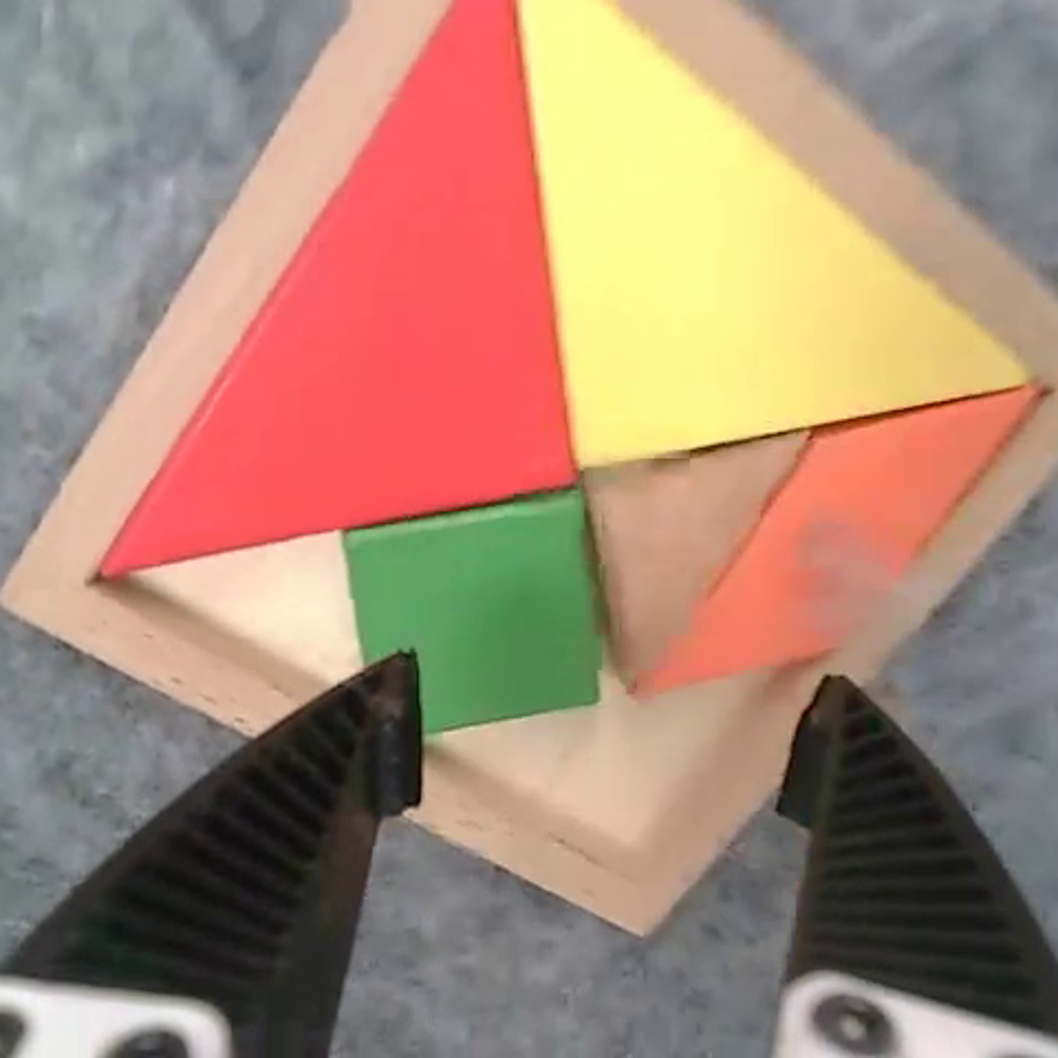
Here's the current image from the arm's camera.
Input: If a tool sweeps the yellow triangle at pixel <730, 309> rightward in the camera image, does the yellow triangle at pixel <730, 309> get closer to the red triangle at pixel <386, 391>?
Output: No.
Input: Does a band rising from the image's bottom edge touch the green square before it touches the yellow triangle at pixel <730, 309>?
Output: Yes.
Input: Told to pick the object farther right in the photo, which should the robot choose: the green square or the yellow triangle at pixel <730, 309>?
Output: The yellow triangle.
